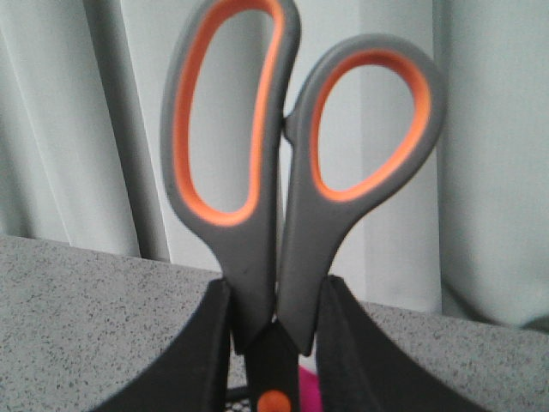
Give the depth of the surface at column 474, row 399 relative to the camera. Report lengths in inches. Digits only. 10
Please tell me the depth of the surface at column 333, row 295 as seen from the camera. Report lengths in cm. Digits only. 10
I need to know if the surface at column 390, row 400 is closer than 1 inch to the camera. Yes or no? no
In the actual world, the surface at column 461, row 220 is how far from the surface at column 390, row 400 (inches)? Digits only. 12
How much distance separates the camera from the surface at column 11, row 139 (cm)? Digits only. 45
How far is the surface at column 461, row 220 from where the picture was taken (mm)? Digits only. 339
